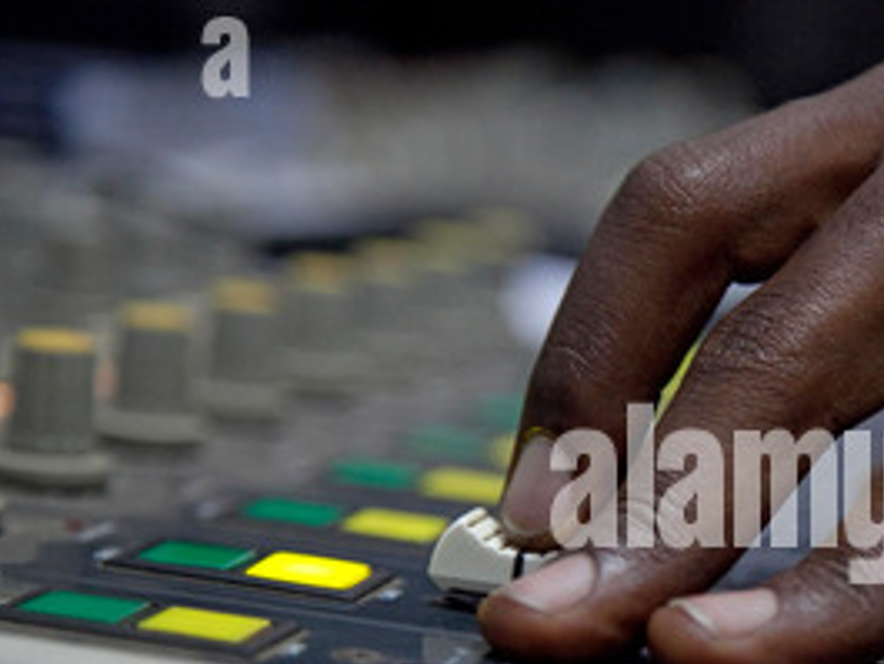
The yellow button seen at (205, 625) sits 26.2cm from the camera.
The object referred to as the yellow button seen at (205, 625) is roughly 1.2cm long.
